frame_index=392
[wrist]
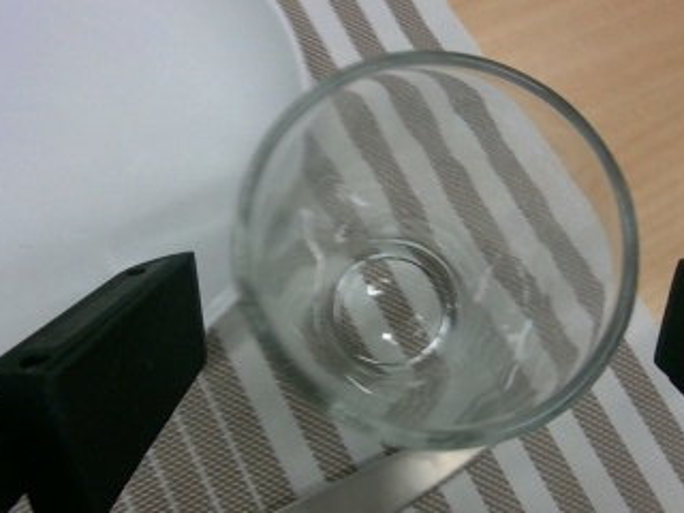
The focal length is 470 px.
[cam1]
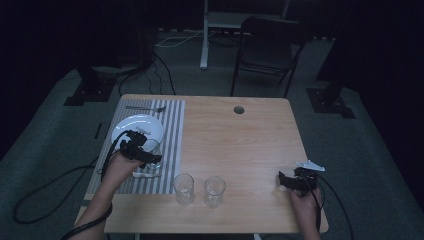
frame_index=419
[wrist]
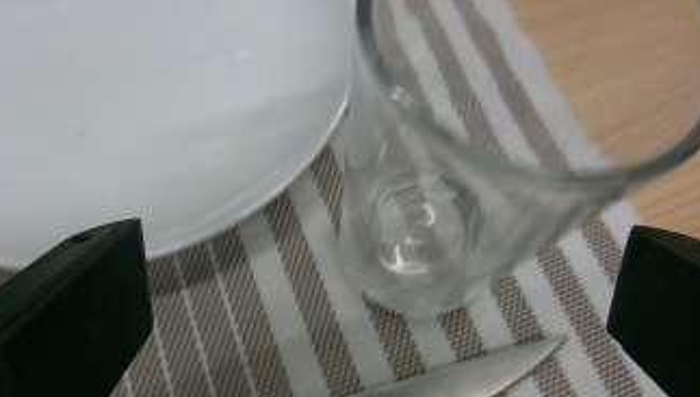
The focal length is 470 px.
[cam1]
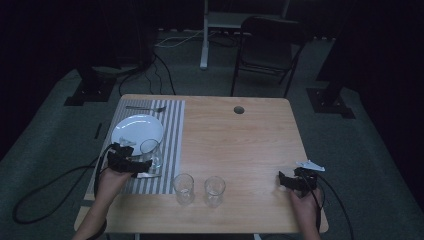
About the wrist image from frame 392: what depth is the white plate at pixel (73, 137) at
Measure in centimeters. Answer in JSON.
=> {"value_cm": 19.2}
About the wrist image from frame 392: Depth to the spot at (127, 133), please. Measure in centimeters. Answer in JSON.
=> {"value_cm": 19.2}
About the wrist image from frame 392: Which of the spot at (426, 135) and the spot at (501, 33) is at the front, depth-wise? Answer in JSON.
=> {"value": "spot at (426, 135)"}
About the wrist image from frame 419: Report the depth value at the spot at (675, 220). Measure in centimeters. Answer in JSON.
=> {"value_cm": 19.3}
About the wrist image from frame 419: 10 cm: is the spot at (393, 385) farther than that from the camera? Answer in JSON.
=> {"value": true}
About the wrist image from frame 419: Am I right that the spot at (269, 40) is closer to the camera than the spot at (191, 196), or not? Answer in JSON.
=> {"value": false}
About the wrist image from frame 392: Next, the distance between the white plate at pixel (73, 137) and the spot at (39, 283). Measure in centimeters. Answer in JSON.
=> {"value_cm": 5.8}
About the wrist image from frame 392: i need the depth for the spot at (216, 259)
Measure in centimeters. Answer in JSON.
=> {"value_cm": 17.2}
